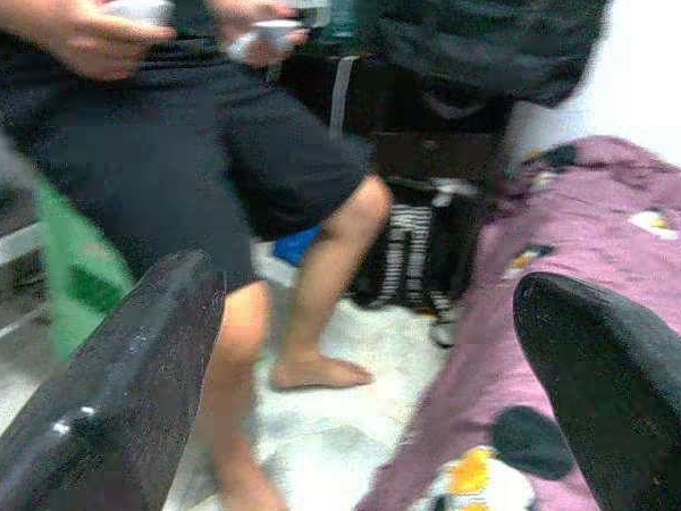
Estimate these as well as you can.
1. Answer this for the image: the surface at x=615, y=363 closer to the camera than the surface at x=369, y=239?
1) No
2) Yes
2)
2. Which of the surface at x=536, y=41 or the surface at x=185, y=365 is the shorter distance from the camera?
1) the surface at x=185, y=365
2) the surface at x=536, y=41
1)
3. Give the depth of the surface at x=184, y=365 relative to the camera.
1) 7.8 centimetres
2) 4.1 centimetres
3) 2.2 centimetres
1)
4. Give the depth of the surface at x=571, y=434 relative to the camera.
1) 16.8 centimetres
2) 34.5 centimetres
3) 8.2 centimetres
3)
